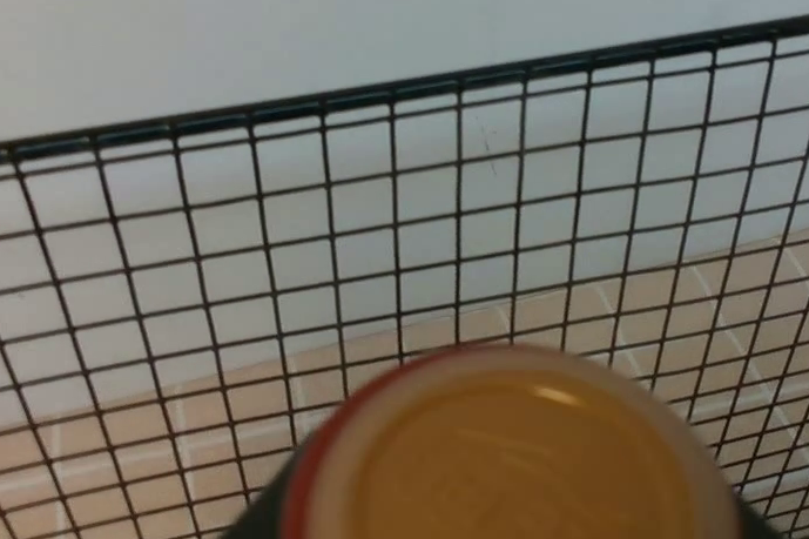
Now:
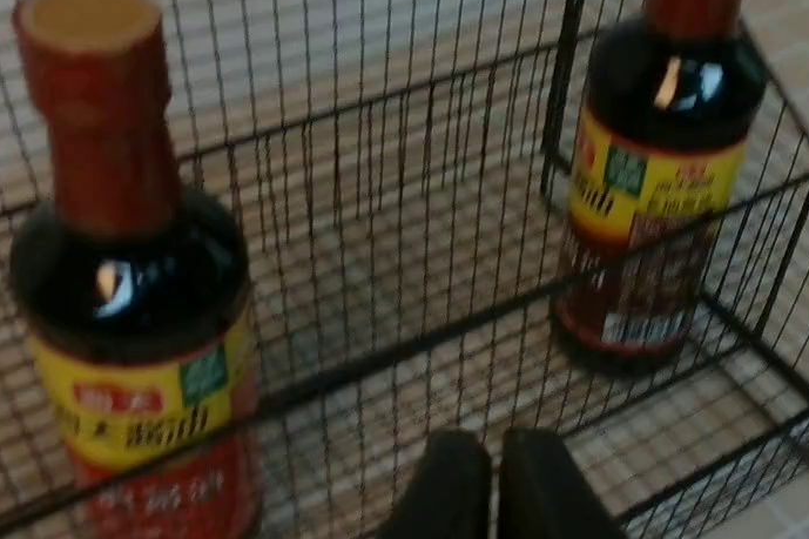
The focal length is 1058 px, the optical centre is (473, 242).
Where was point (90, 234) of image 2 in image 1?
out of view
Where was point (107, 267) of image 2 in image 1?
out of view
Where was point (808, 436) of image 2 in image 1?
out of view
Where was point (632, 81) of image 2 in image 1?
out of view
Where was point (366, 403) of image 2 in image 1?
out of view
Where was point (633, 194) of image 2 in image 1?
out of view
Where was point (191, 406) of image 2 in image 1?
out of view
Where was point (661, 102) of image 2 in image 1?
out of view
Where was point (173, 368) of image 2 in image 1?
out of view
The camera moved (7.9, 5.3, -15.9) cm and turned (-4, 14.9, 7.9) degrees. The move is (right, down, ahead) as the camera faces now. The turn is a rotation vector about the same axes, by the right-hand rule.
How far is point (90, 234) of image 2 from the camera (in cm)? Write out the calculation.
Match in image 1: out of view, so can't triangulate
Depth by eye ≈ 31.2 cm
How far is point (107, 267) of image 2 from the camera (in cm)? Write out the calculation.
Match in image 1: out of view, so can't triangulate
Depth by eye ≈ 31.3 cm
